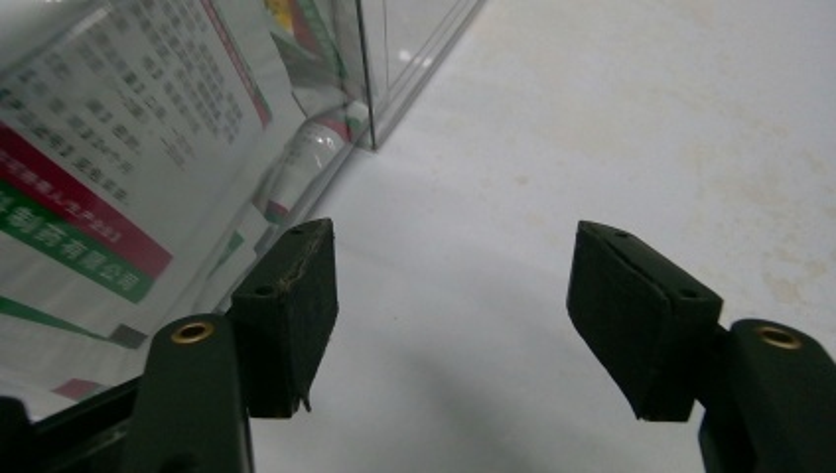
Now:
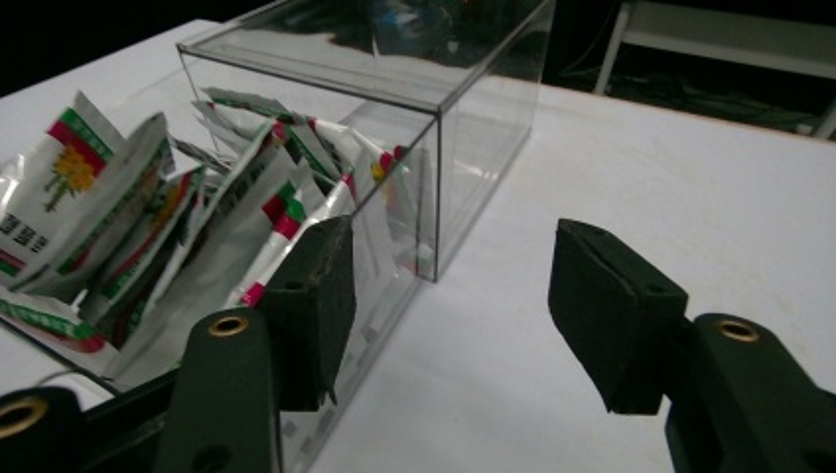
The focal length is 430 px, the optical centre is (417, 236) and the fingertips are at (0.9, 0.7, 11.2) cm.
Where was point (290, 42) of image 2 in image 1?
out of view
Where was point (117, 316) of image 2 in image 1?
out of view
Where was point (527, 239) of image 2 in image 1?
[496, 97]
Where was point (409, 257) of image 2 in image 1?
[335, 116]
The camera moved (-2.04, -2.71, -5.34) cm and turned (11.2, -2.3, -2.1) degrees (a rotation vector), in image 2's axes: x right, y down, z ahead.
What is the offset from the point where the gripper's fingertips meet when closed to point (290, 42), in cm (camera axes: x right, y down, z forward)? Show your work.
Same point in image 1: out of view, so can't triangulate
Depth ~ 28.8 cm
Right of the camera = (x - centre x) * depth / focal length = (290 - 417) * 28.8 / 430 = -8.5 cm
Down from the camera = (y - centre y) * depth / focal length = (42 - 236) * 28.8 / 430 = -13.0 cm
Offset = (right, down, depth) - fingertips = (-8.5, -13.0, 28.8) - (0.9, 0.7, 11.2) = (-9.4, -13.7, 17.6) cm
Between the fingers? no
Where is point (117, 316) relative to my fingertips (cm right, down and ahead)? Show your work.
Same point in image 1: out of view, so can't triangulate
Depth ~ 15.1 cm
Right of the camera = (x - centre x) * depth / focal length = (117 - 417) * 15.1 / 430 = -10.5 cm
Down from the camera = (y - centre y) * depth / focal length = (316 - 236) * 15.1 / 430 = 2.8 cm
Offset = (right, down, depth) - fingertips = (-10.5, 2.8, 15.1) - (0.9, 0.7, 11.2) = (-11.4, 2.1, 3.9) cm
Between the fingers? no
